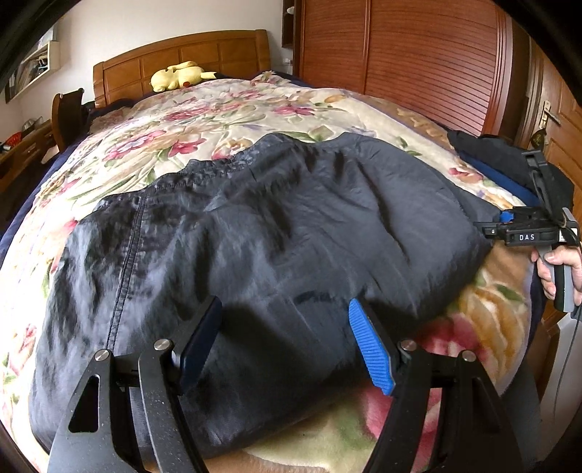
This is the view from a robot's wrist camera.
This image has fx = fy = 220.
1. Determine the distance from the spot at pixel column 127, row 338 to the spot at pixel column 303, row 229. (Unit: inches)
They're about 5.9 in apart.
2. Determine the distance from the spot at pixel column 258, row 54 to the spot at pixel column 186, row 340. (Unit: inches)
They're about 78.1 in apart.
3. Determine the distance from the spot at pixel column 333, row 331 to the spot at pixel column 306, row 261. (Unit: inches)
They're about 2.1 in apart.
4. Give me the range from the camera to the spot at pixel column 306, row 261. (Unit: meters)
That's 0.152 m.
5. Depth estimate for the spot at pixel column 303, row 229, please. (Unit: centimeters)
Its depth is about 18.0 cm.
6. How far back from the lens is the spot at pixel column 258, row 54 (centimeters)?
The depth is 129.2 cm.
